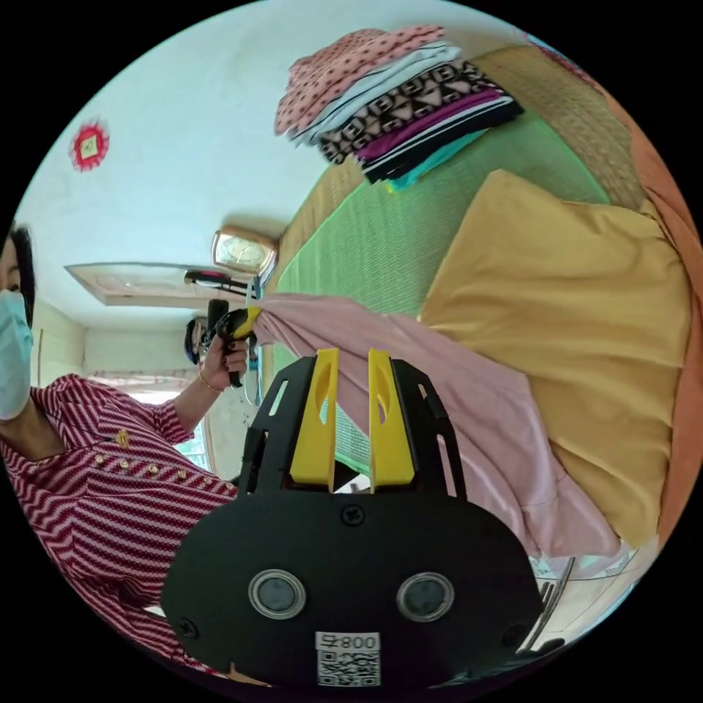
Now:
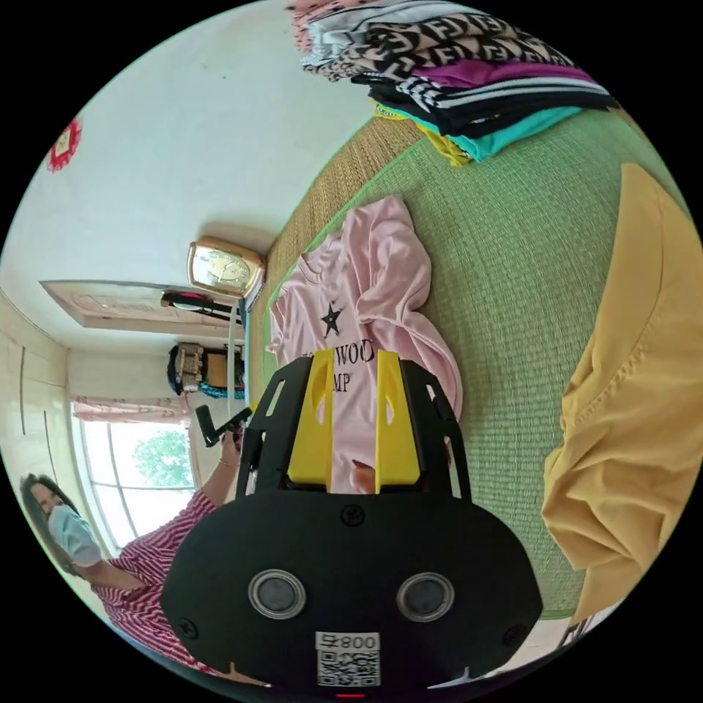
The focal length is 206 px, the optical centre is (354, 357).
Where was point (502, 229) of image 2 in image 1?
[401, 229]
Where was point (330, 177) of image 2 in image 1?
[325, 186]
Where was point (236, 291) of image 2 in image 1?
[251, 270]
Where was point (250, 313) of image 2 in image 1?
[263, 289]
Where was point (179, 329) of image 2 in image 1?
[196, 304]
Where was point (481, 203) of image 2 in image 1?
[395, 215]
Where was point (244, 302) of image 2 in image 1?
[259, 280]
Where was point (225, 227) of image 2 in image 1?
[245, 219]
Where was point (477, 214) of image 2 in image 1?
[392, 221]
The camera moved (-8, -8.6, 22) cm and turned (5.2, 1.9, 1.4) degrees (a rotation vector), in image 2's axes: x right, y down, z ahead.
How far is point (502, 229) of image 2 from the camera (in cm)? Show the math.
Same point in image 1: (401, 229)
Lens distortion: too large to triangulate
Depth by eye ≈ 15.6 cm
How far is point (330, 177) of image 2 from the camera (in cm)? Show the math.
Same point in image 1: (325, 186)
Lens distortion: too large to triangulate
Depth by eye ≈ 41.8 cm
